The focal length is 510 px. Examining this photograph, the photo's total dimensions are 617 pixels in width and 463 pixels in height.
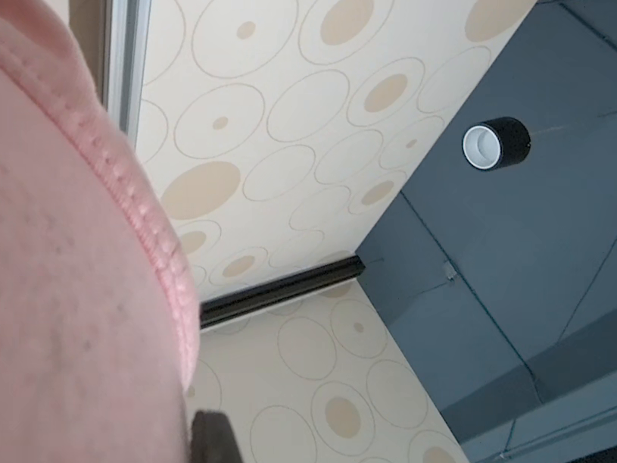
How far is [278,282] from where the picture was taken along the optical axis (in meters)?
0.971

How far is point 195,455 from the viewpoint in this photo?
3.39 inches

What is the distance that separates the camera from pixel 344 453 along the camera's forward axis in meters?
0.890

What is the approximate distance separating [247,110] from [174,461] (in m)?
0.469

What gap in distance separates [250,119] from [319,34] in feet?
0.366

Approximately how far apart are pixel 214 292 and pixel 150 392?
80.8cm

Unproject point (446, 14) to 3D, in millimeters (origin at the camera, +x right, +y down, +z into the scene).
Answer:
(142, -219, 570)

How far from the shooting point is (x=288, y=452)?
853 millimetres

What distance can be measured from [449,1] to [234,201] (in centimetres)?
32.5

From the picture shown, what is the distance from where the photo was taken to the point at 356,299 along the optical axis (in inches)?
41.25

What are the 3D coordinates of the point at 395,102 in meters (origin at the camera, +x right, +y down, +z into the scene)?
(0.103, -0.154, 0.671)

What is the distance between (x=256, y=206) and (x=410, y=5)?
310mm

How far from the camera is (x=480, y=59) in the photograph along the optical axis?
2.256ft

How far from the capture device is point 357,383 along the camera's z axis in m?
0.959

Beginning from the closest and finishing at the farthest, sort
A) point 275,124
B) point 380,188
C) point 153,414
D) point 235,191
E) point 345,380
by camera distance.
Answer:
point 153,414
point 275,124
point 235,191
point 380,188
point 345,380

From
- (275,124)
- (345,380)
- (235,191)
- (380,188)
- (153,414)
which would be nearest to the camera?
(153,414)

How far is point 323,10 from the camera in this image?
0.467 metres

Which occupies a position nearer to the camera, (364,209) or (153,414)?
(153,414)

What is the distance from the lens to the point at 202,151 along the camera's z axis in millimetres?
546

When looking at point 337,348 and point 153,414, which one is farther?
point 337,348

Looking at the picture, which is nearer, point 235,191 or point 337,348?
point 235,191

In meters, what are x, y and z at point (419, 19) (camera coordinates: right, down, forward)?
(0.113, -0.210, 0.556)

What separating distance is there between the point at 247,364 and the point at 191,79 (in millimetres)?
560
